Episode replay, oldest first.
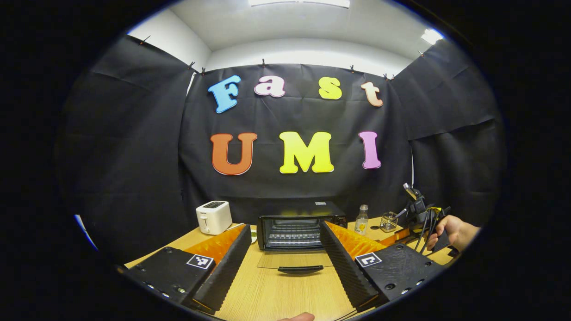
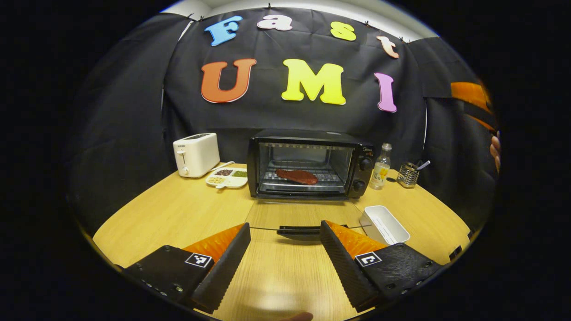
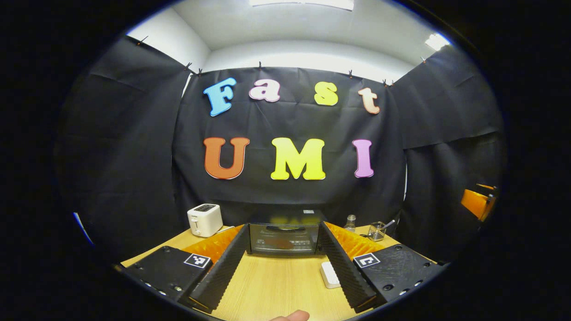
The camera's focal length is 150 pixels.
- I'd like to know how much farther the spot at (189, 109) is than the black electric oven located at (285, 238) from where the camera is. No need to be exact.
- 353 millimeters
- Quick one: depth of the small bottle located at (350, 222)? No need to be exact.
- 552 millimeters
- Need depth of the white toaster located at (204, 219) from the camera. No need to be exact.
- 568 millimeters
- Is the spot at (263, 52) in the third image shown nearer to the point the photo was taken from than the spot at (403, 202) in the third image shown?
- No
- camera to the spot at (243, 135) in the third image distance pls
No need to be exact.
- 923 millimeters
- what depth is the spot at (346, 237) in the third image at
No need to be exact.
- 104 millimeters
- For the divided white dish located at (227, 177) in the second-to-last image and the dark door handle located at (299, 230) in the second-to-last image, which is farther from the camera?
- The divided white dish
